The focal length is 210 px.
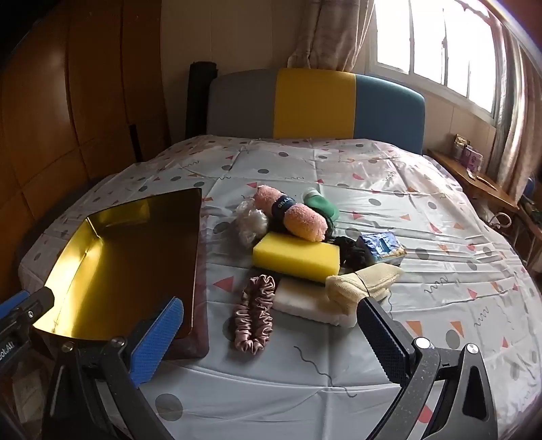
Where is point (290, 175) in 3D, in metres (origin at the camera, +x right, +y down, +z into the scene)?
(0.057, -0.162, 0.535)

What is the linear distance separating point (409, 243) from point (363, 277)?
7.09 inches

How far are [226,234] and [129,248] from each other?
18.0cm

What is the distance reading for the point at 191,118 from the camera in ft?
3.368

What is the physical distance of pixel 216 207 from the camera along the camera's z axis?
1.295ft

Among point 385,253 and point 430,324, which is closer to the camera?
point 430,324

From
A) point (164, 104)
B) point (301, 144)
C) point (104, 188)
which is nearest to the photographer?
point (104, 188)

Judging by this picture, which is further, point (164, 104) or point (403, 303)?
point (164, 104)

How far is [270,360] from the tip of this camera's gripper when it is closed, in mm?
103

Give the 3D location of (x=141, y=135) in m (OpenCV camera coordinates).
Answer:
(-0.832, -0.654, 1.051)

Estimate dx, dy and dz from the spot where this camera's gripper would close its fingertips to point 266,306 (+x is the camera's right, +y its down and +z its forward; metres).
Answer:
(-0.005, 0.038, 0.083)

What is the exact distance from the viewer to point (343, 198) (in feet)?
1.423

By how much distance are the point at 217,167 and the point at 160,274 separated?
379 millimetres

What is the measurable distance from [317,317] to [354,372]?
75mm

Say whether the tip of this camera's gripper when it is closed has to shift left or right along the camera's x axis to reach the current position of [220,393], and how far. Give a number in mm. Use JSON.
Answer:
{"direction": "left", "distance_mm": 47}

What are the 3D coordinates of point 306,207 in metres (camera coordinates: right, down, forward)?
(0.051, -0.040, 0.284)

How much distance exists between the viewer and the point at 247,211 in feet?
1.005

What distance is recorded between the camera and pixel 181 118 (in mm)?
1253

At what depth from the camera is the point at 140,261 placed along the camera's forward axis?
0.283 meters

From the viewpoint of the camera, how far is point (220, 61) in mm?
931

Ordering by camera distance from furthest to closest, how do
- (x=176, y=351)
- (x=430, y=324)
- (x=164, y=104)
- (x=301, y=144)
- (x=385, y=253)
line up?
(x=164, y=104), (x=301, y=144), (x=385, y=253), (x=430, y=324), (x=176, y=351)

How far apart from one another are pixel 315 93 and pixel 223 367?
3.373 feet

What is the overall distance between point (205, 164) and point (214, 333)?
50.8 centimetres

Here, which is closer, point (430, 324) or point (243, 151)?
point (430, 324)

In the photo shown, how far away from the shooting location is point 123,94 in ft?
2.572

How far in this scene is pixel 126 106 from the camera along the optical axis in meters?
0.852

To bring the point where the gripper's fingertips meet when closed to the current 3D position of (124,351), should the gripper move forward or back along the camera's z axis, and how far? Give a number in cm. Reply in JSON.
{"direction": "back", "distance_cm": 7.5}
